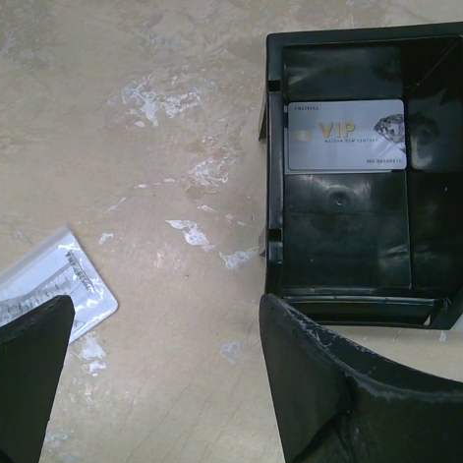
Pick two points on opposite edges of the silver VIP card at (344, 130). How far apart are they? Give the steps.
Physical span ≈ 5.4 cm
Endpoints: (344, 102), (346, 171)
Apparent span = √((346 - 344)² + (171 - 102)²) = 69 px
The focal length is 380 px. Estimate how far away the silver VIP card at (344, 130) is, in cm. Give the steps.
Depth = focal length · physical span / apparent span = 380 · 5.4 / 69 = 29.7 cm
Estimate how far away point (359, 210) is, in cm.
28.4
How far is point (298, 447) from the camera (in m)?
0.100
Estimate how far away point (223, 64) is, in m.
0.314
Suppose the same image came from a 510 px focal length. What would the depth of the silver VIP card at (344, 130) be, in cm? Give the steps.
Depth = focal length · physical span / apparent span = 510 · 5.4 / 69 = 39.9 cm
